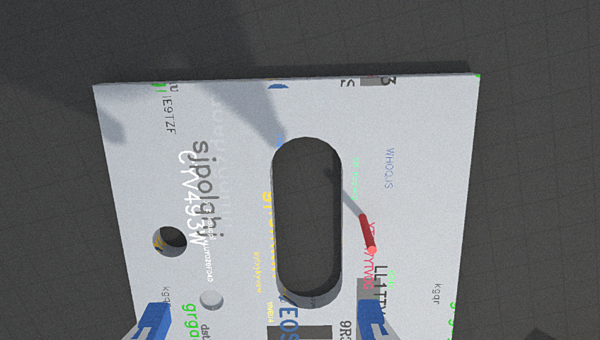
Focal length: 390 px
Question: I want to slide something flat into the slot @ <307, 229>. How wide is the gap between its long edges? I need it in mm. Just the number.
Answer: 39

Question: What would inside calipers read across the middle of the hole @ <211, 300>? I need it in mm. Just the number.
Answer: 15

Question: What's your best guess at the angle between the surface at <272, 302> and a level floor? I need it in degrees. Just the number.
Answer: 0

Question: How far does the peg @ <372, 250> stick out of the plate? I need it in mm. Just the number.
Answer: 37

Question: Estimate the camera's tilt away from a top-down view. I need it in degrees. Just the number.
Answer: 18

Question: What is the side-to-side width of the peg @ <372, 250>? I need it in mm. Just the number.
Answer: 4

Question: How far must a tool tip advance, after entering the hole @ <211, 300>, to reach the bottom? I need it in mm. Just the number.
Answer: 3

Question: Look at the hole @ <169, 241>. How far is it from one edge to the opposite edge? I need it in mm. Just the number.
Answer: 20

